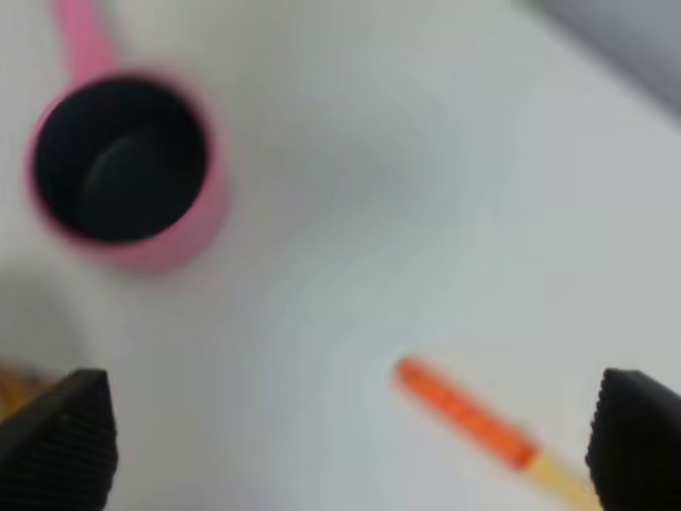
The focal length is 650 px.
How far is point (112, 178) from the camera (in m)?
0.342
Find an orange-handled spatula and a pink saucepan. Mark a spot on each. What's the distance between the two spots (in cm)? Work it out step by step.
Orange-handled spatula: pixel (468, 416), depth: about 32.0 cm
Pink saucepan: pixel (122, 170), depth: about 34.4 cm
Offset across the image: about 21.7 cm
Depth offset = 34.4 - 32.0 = 2.4 cm
Total distance = sqrt(offset across the image^2 + depth offset^2) = sqrt(21.7^2 + 2.4^2) = 21.8 cm
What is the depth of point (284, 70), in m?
0.368
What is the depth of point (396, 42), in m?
0.374
